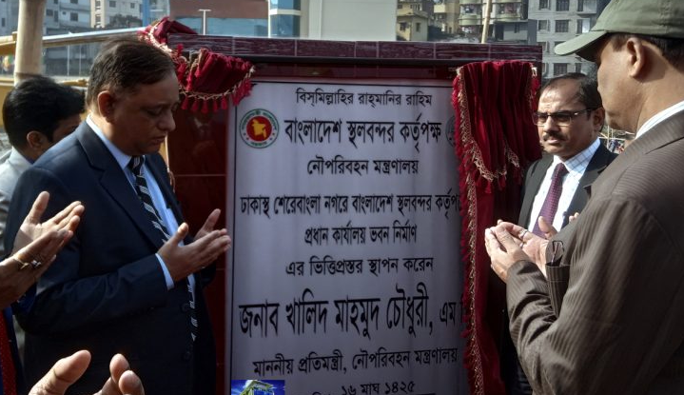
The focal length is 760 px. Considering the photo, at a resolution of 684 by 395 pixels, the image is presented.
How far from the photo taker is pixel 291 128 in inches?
130

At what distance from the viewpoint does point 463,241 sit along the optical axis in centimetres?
347

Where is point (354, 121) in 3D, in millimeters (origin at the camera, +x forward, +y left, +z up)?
(3390, -55, 339)

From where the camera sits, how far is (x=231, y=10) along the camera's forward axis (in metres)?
42.7

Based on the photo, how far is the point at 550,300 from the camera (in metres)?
1.89

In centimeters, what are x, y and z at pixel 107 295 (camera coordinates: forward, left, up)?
(237, 74, -31)

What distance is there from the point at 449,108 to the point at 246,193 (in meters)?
1.02

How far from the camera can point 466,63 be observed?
11.3 feet

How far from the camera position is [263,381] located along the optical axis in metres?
3.34

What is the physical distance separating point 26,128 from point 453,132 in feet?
6.46

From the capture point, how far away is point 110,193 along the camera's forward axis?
99.4 inches

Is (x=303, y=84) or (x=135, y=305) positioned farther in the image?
(x=303, y=84)

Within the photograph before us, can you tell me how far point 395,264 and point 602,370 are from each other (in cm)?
186

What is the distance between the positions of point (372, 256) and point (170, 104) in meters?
1.23

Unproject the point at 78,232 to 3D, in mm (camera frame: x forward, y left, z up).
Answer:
(2463, 865, -115)

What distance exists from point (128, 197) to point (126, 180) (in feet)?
0.23

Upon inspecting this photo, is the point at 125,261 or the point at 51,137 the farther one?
the point at 51,137

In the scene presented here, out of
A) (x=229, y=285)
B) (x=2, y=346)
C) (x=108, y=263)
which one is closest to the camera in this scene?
(x=2, y=346)

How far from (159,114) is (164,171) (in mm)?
371

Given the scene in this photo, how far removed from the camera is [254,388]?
3.32m

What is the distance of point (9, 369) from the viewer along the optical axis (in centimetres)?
213

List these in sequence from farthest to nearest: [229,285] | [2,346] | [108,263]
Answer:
[229,285]
[108,263]
[2,346]

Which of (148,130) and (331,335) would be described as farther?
(331,335)
